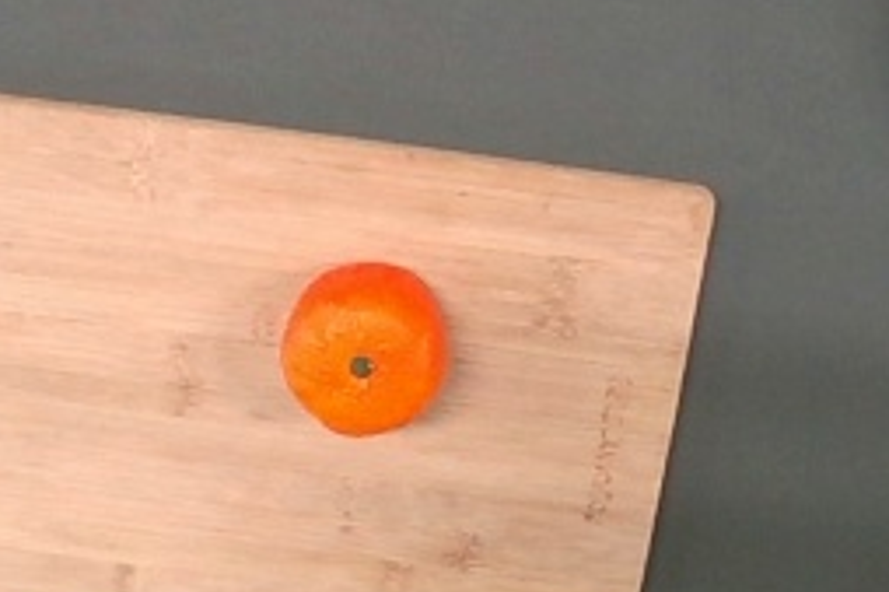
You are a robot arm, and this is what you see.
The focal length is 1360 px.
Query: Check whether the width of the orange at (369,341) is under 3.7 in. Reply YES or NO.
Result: YES
